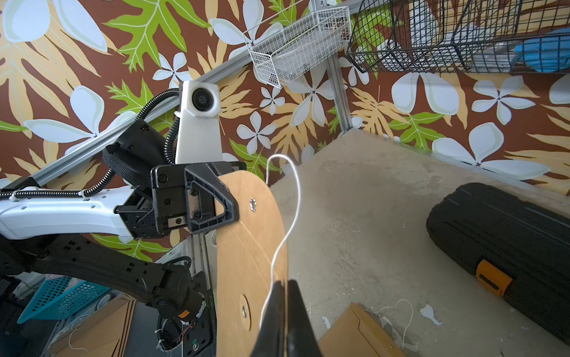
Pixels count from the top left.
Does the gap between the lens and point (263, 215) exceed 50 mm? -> Yes
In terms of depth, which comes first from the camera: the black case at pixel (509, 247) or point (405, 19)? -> black case at pixel (509, 247)
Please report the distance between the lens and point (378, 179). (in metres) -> 0.603
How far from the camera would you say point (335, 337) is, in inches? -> 14.6
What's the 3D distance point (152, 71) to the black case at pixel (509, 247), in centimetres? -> 83.5
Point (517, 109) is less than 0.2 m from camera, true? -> No
